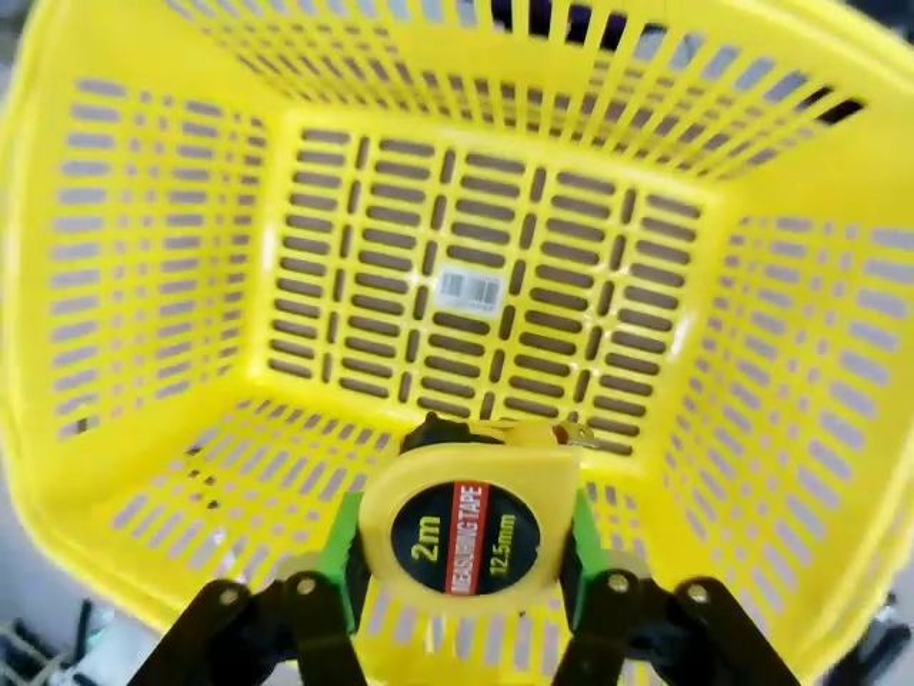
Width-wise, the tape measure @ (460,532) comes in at 0.049m.
